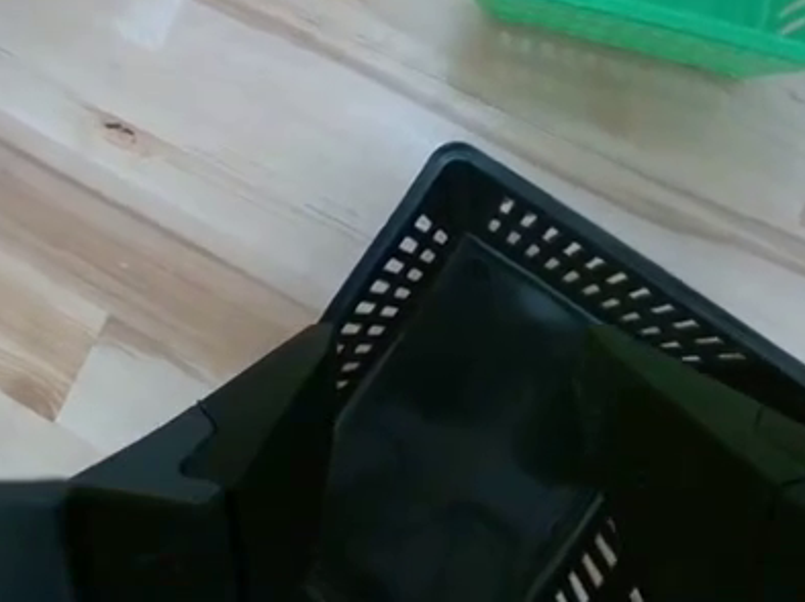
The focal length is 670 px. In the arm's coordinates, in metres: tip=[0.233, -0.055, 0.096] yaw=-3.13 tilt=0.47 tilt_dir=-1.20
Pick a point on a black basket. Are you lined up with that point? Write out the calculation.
Black basket: pixel (481, 284)
Where the gripper would land: (486, 324)
Error right in the picture ≈ -0.002 m
Error up in the picture ≈ 0.012 m
Picture right, in the arm's axes = (cos(yaw), sin(yaw)) = (cos(-3.13), sin(-3.13)) = (-1.000, -0.012)
Picture up, in the arm's axes = (-sin(yaw), cos(yaw)) = (0.012, -1.000)
Move = error right × picture right + error up × picture up = -0.002 × (-1.000, -0.012) + 0.012 × (0.012, -1.000) = (0.002, -0.012) m
New position = tip + move = (0.233, -0.055) + (0.002, -0.012) = (0.235, -0.067) m
Length of the move = √(0.002² + (-0.012)²) = 0.012 m
Lined up (within 0.02 m)? 0.012 < 0.02, so yes
